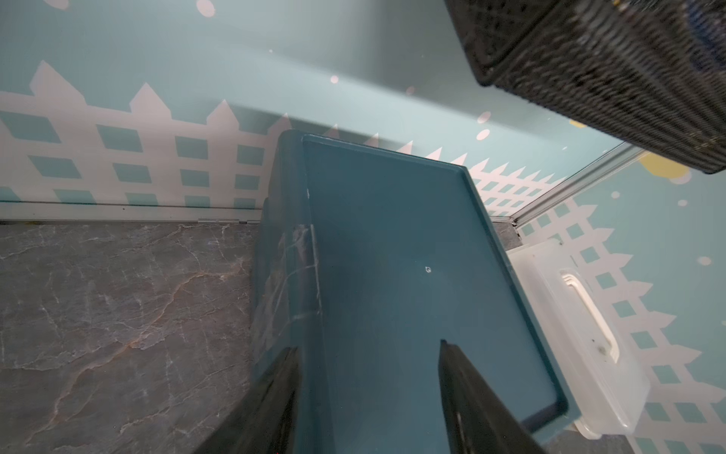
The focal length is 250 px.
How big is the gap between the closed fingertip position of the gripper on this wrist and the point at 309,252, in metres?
0.06

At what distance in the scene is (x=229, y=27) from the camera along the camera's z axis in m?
0.21

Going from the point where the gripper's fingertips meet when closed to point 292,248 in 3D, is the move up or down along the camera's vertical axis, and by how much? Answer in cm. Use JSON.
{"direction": "up", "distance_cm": 3.6}

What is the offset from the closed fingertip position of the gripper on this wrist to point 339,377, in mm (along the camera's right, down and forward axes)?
(-12, 16, 20)

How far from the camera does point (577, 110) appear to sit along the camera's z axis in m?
0.12

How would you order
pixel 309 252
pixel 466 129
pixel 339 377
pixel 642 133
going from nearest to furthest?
1. pixel 339 377
2. pixel 309 252
3. pixel 642 133
4. pixel 466 129

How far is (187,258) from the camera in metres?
0.31

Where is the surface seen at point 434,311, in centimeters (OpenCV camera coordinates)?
(4.3, 5.3, 15.9)

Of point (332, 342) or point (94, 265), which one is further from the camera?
point (94, 265)

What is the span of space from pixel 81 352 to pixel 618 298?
89.5cm

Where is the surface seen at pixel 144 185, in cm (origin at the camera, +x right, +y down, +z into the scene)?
(-27.5, -4.0, 31.3)

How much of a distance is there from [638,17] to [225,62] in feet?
0.89

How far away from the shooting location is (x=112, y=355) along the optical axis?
243 millimetres

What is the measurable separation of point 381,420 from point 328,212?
10.3 cm

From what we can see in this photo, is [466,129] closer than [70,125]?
No

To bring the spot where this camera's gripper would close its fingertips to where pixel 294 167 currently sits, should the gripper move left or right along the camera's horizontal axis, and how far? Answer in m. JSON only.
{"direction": "left", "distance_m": 0.046}

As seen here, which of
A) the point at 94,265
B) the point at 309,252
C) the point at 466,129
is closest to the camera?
the point at 309,252

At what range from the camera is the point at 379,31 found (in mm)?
242

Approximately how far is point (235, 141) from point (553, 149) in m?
0.56

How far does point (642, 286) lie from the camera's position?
0.53 metres

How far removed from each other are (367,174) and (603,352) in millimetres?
449

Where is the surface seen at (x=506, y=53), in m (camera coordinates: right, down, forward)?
(0.050, -0.055, 0.090)

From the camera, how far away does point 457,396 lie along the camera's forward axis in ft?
0.24

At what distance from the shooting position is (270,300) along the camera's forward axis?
176 millimetres

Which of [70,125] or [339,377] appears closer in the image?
[339,377]

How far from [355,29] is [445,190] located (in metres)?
0.16

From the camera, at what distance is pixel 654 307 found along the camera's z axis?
20.40 inches
